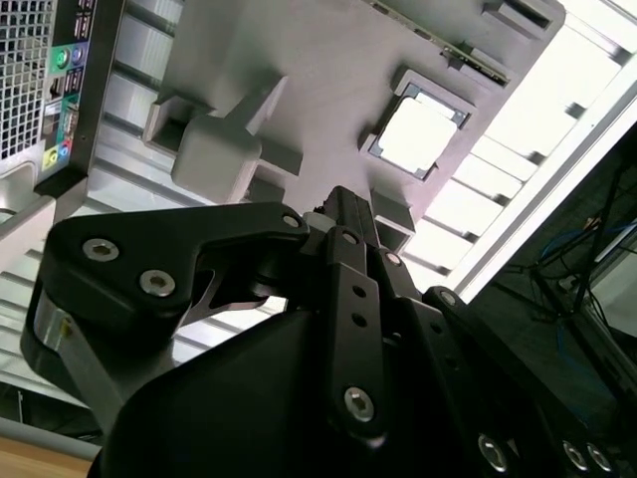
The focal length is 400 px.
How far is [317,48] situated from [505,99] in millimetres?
133

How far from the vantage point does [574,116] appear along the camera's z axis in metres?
0.279

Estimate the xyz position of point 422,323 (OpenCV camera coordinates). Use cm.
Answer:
(2.6, 2.1, 9.6)

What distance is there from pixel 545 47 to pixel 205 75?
0.225 m

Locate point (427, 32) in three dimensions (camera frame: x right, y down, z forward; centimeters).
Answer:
(6.5, -12.0, 23.0)

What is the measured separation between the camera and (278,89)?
0.871 ft

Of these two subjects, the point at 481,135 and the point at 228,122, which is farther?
the point at 481,135

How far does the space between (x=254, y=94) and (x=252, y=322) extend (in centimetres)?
25.2

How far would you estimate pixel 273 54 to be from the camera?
260mm

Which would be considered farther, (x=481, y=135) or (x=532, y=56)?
(x=481, y=135)

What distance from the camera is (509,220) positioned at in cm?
32.4

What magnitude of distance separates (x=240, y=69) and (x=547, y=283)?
4.326ft

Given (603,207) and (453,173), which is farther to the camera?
(603,207)

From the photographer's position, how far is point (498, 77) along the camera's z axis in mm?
240

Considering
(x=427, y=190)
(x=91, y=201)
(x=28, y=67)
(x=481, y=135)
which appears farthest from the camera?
(x=91, y=201)

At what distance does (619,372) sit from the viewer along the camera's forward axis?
0.917 meters

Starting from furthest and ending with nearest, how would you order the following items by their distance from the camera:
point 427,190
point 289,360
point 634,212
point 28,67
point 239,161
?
point 634,212
point 427,190
point 28,67
point 239,161
point 289,360

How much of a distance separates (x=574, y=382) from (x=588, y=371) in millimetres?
76

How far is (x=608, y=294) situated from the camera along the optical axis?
1210 mm

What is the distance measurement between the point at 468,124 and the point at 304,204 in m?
0.134

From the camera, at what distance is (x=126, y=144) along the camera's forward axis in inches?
11.96

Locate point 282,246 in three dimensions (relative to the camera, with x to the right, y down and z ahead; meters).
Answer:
(-0.010, 0.003, 0.111)

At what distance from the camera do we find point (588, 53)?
256 mm
